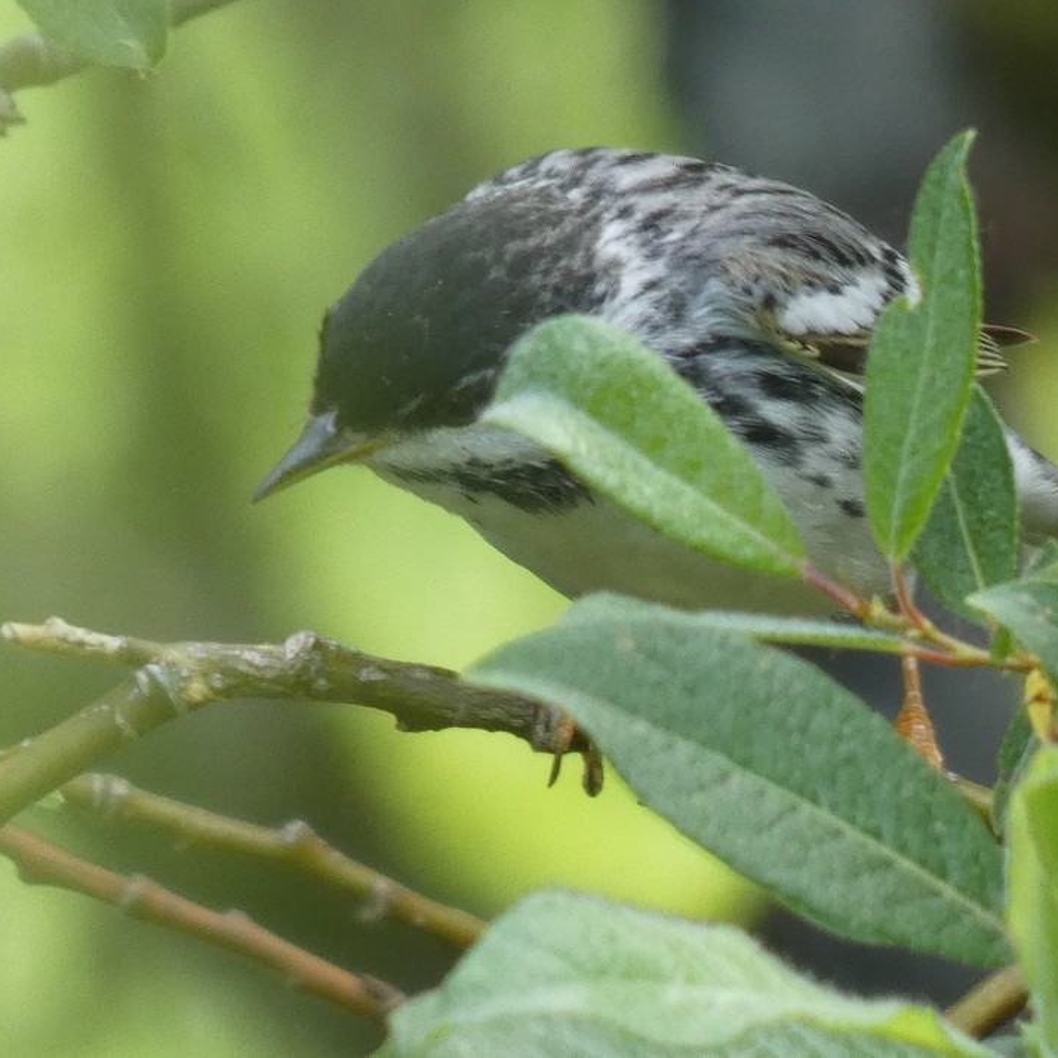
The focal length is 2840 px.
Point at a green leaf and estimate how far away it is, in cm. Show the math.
Pixel: (774, 772)
Edges: (550, 629), (1003, 937)
Apparent span = sqrt((1003 - 550)**2 + (937 - 629)**2) = 548 px
Physical span ~ 4.6 cm
Depth = focal length * physical span / apparent span = 2840 * 4.6 / 548 = 23.8 cm
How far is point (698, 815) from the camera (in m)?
0.235
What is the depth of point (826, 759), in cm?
24.0
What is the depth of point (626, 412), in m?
0.249
